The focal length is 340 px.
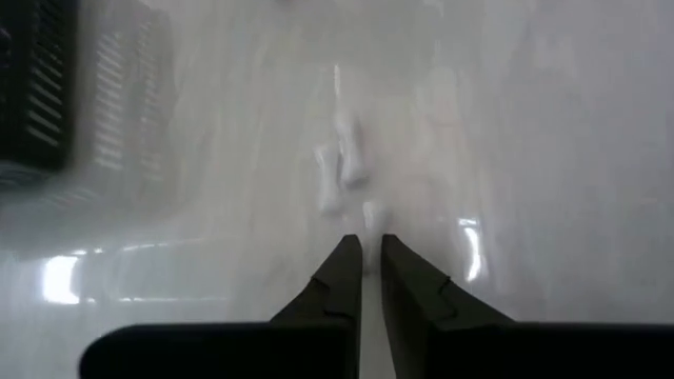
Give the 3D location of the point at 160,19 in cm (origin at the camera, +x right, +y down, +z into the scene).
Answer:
(-8.3, -8.1, 15.7)

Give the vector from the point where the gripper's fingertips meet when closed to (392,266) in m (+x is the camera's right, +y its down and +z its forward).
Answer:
(0.003, -0.001, -0.027)

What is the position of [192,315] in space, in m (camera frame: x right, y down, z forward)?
(-0.051, 0.043, 0.118)

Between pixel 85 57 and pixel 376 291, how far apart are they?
0.173 m

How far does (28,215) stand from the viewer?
14.3 cm

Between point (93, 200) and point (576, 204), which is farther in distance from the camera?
point (93, 200)

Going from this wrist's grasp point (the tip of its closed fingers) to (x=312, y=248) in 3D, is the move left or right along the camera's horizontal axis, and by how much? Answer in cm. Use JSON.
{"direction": "left", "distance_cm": 2.0}

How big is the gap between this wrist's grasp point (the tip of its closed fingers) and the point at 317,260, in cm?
1.9

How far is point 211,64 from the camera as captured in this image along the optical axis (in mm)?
144

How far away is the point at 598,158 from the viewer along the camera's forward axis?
105 millimetres

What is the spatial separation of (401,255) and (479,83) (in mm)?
70

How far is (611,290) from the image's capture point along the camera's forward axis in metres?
0.096

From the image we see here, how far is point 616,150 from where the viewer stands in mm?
105

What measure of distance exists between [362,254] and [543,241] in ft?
0.186

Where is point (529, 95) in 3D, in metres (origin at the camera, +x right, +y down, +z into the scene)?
(0.064, -0.033, 0.115)

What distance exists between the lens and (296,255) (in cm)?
11.6

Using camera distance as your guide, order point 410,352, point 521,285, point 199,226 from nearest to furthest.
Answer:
point 410,352
point 521,285
point 199,226

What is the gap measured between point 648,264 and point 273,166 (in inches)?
4.72

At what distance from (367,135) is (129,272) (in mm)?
102

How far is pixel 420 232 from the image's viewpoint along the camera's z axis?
11.0cm

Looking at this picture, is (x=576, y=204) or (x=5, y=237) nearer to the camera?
(x=576, y=204)

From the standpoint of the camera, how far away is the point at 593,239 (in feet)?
0.327

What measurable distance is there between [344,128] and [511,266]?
2.80 inches

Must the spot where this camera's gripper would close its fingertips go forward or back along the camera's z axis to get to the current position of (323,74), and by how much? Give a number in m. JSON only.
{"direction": "forward", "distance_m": 0.023}

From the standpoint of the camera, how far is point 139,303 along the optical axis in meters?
0.123

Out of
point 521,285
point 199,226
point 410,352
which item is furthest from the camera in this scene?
point 199,226

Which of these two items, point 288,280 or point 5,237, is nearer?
point 288,280
